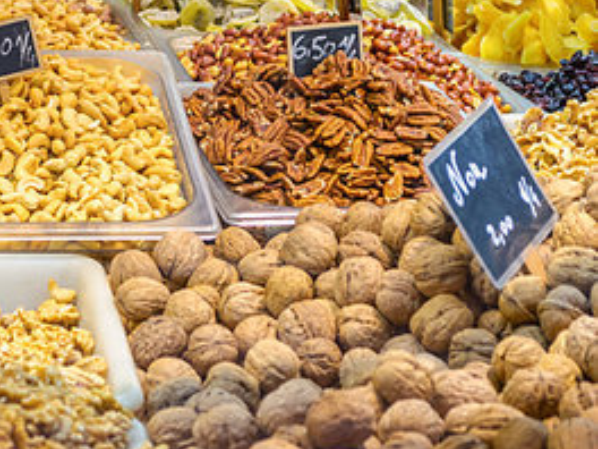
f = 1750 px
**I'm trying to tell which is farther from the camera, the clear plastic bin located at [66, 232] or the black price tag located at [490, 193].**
I think the clear plastic bin.

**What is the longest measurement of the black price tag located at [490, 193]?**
It's about 0.3 feet long.

